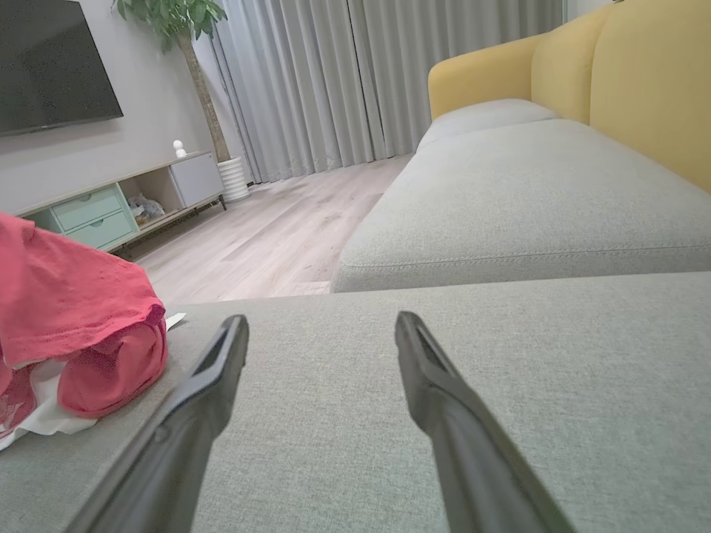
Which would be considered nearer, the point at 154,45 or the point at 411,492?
the point at 411,492

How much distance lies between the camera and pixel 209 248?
209.5 centimetres

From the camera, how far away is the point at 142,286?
0.33 metres

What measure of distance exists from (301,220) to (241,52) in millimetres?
2316

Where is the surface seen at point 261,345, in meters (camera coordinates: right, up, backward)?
(-0.087, -0.073, -0.327)

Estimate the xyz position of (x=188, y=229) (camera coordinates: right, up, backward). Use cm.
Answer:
(-126.5, 28.1, -267.5)

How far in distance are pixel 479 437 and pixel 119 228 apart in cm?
249.9

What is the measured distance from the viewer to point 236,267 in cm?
169.8

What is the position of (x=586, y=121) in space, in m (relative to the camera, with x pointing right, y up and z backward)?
(0.803, 0.504, -1.386)

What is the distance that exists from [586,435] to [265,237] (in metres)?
2.00

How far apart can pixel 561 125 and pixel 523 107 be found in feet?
2.68

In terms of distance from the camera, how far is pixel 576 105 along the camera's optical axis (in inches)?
55.91

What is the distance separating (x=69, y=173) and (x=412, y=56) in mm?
2767

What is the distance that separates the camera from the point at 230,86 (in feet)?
11.99

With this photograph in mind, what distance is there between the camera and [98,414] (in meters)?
0.26

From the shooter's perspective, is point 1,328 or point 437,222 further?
point 437,222

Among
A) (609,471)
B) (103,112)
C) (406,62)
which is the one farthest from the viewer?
(406,62)

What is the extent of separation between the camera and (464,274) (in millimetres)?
518

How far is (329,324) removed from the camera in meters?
0.34

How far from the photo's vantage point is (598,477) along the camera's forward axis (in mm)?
170

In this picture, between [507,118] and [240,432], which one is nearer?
[240,432]

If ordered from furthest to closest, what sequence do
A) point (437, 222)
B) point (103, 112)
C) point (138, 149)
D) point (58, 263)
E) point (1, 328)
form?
point (138, 149) > point (103, 112) > point (437, 222) > point (58, 263) > point (1, 328)

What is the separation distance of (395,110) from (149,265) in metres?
2.50
